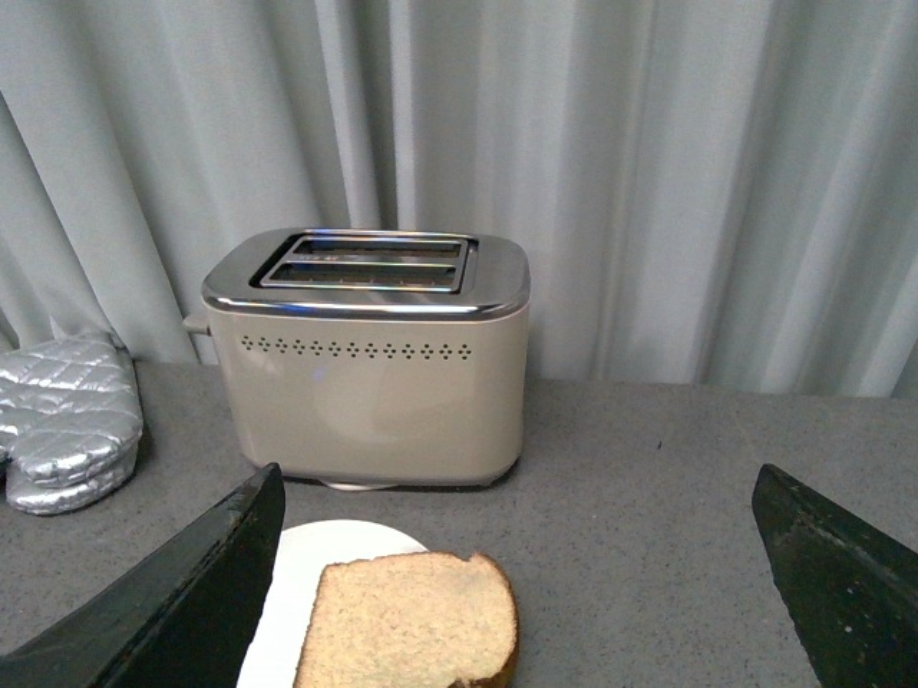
Is the plate at <310, 545> leftward or rightward of the gripper?
The plate at <310, 545>? left.
I need to point straight at the bread slice at <425, 619>. How much left/right, how much up/down?
Move the gripper 1.2 in left and 10.1 in down.
Give the horizontal offset in the image from the fingertips to the toaster at <370, 347>.
Probably 2.9 in left.
What is the forward (approach-axis) distance from the jaw tips to the bread slice at <425, 619>?
The bread slice at <425, 619>: 5.9 in.
What is the forward (approach-axis) distance from the jaw tips to the toaster at <370, 347>?
That'd be 11.1 in.
